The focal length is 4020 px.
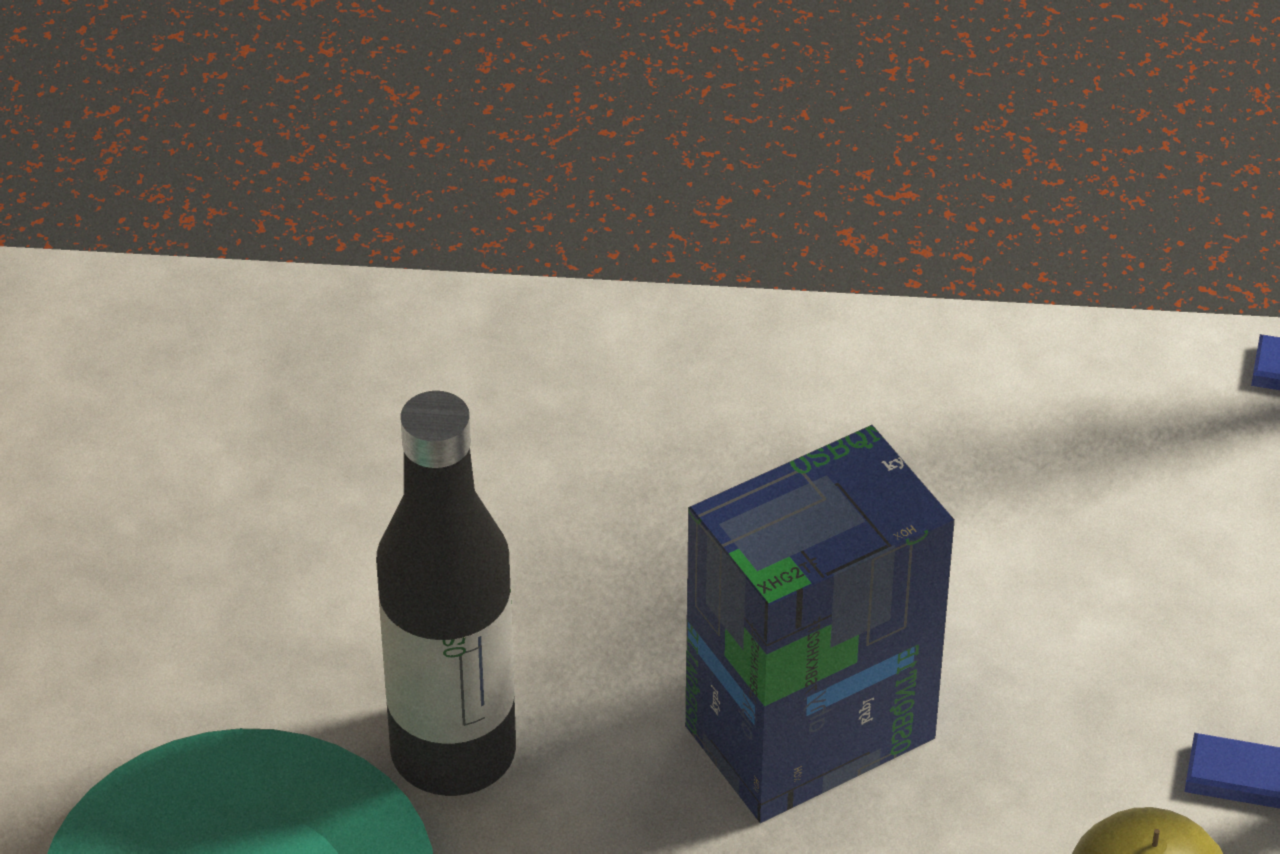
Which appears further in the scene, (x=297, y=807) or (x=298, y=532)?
(x=298, y=532)

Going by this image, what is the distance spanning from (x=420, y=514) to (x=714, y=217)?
128.5 centimetres

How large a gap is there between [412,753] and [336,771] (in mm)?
38

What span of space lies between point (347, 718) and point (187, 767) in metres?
0.083

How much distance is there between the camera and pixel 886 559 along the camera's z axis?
178.6 cm

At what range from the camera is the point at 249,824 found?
1872 millimetres

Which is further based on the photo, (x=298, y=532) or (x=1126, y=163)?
(x=1126, y=163)

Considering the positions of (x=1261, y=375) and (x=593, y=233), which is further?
(x=593, y=233)

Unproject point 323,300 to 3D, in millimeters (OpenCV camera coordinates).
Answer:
(-166, -66, 2109)

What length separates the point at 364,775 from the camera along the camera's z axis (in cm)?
187.8

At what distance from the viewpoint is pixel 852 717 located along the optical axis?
6.097 feet

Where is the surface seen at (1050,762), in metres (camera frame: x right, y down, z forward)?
(0.194, 0.159, 1.902)

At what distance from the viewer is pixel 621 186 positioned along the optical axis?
3.049 metres

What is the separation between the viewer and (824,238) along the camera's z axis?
301.1 centimetres

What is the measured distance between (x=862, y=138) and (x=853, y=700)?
1.286 metres

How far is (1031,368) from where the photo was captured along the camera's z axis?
2076mm

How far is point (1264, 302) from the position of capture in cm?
296.6
